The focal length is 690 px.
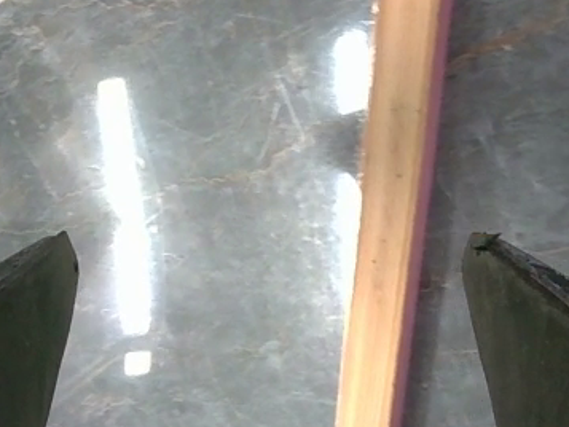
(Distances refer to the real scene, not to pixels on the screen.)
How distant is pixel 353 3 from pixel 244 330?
0.372 ft

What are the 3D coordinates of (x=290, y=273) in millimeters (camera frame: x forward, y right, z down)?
(223, 2, 19)

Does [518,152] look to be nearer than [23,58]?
Yes

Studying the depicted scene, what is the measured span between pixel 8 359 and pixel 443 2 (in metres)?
0.135

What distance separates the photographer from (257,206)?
0.728 ft

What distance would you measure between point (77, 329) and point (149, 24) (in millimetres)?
122

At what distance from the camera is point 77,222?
254mm

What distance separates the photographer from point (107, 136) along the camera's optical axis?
0.780ft

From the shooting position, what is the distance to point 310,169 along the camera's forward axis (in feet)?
0.693

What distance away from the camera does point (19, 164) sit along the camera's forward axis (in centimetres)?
25.7

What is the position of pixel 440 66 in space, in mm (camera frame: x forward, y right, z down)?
(185, 42, -40)

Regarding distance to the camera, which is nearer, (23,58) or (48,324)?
(48,324)

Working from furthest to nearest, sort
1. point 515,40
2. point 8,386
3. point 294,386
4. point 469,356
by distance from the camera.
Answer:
1. point 294,386
2. point 469,356
3. point 515,40
4. point 8,386

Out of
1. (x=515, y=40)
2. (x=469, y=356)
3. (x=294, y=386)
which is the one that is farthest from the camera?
(x=294, y=386)

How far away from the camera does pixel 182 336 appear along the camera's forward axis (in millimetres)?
248

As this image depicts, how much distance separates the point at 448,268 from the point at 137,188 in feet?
0.355

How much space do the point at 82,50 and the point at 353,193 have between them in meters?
0.106

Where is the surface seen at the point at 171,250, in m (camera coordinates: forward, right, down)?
(0.240, -0.039, 0.013)

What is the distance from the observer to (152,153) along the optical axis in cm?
23.3

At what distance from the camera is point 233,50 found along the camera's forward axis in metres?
0.211

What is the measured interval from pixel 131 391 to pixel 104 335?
0.078 feet

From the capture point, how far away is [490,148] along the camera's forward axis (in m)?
0.189

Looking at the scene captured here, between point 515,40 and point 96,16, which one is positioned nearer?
point 515,40
